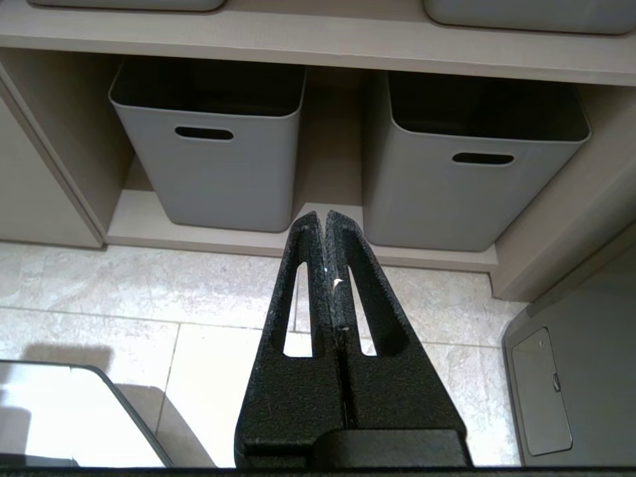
The spot at pixel (517, 121) sits 748 mm from the camera.
The range from the camera to the spot at pixel (38, 169) is 596 mm.
Going straight from the spot at pixel (38, 169) to the spot at pixel (583, 364) covers 778 mm.
Measured in 3D, the distance from the spot at pixel (8, 363) to the spot at pixel (517, 121) is 803 mm.
The distance from the camera to the spot at pixel (8, 363) comes out to 441 mm.
From the viewpoint of this photo, the spot at pixel (418, 262) is 828 mm away.
From the camera, the spot at pixel (583, 364) is more distant than the spot at pixel (481, 37) by 78 mm.
The picture puts the spot at pixel (109, 217) at a depth of 785 mm.
